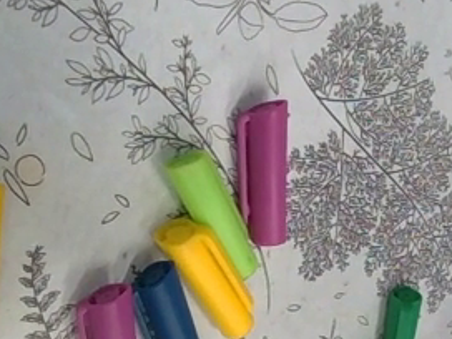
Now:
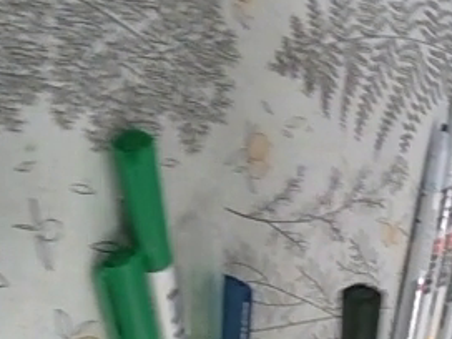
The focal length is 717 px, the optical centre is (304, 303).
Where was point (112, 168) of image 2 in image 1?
[383, 310]
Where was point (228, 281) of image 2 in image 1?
out of view
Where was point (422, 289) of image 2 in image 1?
out of view
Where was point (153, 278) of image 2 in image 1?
out of view
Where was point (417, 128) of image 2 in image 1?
out of view
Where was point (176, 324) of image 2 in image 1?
out of view
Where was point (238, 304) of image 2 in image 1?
out of view
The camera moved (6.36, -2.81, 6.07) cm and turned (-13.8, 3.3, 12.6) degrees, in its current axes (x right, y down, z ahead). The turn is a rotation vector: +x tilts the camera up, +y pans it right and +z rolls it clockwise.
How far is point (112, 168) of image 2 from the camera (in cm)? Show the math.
In image 1: (383, 310)
Lens distortion: small
With the camera's turn undone = (383, 310) rotated by (13.8, -3.3, -12.6) degrees = (324, 123)
Parallax in x = 324 - 112 = 212 px
Pixels from centre = 324 - 304 = 20 px
Depth = (focal length * move right - pixels from centre * move ahead) / parallax = (717 * 6.36 - 20 * 6.07) / 212 = (4560.12 - 121.4) / 212 = 4438.72 / 212 = 20.9 cm
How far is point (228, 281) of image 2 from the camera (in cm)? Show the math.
In image 1: out of view, so can't triangulate
Depth ~ 25.2 cm
